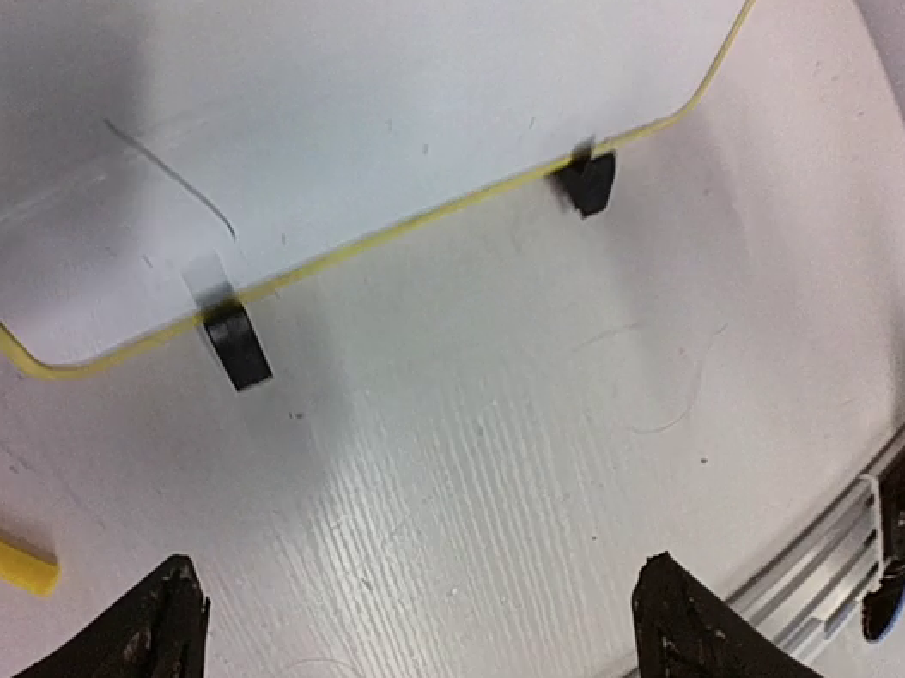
From the gripper's perspective, how far above or below its aim is the short faint stroke at 124,138?
a) down: 7.0 centimeters
b) up: 7.0 centimeters
b
What distance is the short faint stroke at 124,138 from the camera at?
a) 10.6 centimeters
b) 5.0 centimeters
c) 2.3 centimeters
a
Is the short faint stroke at 124,138 to your left, gripper-wise?
a) Yes
b) No
a
